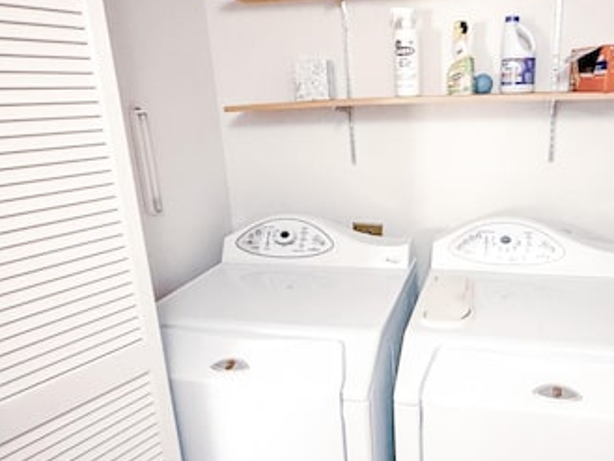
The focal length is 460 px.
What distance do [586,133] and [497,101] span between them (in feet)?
1.45

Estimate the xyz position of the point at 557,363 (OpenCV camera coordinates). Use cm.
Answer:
(69, 37, 115)

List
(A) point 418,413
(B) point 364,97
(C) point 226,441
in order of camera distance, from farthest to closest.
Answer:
(B) point 364,97, (C) point 226,441, (A) point 418,413

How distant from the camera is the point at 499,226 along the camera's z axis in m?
1.71

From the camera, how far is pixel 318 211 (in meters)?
2.28

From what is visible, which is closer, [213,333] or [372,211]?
[213,333]

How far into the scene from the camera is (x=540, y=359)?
3.86ft

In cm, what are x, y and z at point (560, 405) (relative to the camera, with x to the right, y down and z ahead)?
(64, 44, 106)

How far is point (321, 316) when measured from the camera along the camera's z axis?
152 centimetres

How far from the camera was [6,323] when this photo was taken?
1.14m

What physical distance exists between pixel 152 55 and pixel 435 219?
4.44 ft

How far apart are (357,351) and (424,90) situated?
1151 mm

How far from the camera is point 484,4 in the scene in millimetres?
1710

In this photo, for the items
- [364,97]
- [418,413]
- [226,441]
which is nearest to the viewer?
[418,413]

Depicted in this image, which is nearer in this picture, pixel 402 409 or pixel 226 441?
pixel 402 409

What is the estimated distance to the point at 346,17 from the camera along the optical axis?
192 cm

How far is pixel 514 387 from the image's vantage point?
114cm

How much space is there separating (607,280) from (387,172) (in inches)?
40.8

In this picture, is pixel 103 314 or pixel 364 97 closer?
pixel 103 314

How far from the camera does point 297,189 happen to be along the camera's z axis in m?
2.30

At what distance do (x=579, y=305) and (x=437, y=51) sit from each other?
1160 millimetres

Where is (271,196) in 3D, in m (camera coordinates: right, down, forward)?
(-0.14, -0.17, 2.37)

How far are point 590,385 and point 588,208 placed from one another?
0.98m
